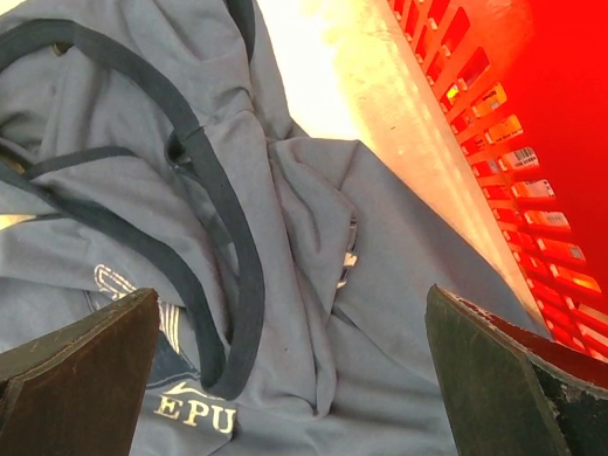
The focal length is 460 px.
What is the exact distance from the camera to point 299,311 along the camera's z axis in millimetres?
255

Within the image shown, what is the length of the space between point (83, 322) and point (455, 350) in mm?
95

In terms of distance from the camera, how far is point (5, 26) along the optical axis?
27.0cm

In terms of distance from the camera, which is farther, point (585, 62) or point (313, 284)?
point (313, 284)

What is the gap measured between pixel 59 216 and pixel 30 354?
0.21m

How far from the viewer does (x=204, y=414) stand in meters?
0.28

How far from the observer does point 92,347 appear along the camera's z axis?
0.10 metres

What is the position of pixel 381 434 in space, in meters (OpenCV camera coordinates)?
(0.048, 0.128, 0.282)

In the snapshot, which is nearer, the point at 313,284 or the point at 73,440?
the point at 73,440

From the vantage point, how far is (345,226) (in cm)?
25.9

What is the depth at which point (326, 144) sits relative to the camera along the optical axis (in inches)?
10.96

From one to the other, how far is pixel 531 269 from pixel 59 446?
0.25 m

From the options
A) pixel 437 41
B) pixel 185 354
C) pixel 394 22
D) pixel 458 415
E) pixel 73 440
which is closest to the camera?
pixel 73 440

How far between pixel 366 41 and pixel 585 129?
185mm

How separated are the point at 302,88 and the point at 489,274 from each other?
168mm

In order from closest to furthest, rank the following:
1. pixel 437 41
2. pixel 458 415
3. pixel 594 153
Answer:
pixel 458 415 → pixel 594 153 → pixel 437 41

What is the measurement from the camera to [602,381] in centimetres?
7.4

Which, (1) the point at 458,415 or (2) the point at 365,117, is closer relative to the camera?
(1) the point at 458,415

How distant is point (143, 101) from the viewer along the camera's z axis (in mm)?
288

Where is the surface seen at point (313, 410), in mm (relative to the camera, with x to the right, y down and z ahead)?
(6, 107, 265)

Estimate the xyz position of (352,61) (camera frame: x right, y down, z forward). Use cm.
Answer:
(3.1, -10.6, 29.7)

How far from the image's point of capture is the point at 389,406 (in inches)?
11.17

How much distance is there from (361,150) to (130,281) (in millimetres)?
160
